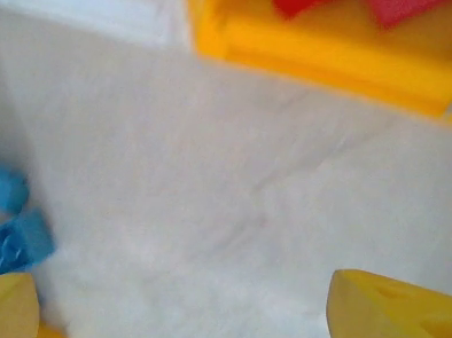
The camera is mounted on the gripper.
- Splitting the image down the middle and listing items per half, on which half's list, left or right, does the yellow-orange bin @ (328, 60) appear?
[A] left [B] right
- B
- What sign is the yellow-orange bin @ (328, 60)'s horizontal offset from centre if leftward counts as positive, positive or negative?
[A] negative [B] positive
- A
